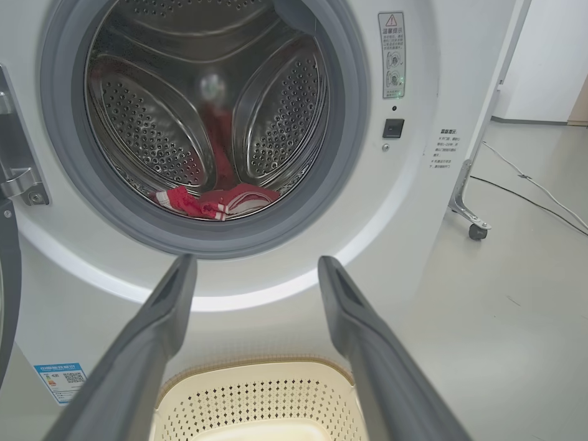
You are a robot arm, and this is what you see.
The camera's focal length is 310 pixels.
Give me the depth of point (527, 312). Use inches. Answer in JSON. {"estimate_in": 30.4}
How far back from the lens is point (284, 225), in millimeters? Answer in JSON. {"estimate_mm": 368}
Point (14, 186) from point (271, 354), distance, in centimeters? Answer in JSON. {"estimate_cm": 38.7}
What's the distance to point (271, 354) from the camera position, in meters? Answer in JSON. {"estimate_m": 0.455}
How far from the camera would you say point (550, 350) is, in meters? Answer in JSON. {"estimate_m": 0.669}
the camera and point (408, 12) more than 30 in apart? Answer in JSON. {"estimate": false}
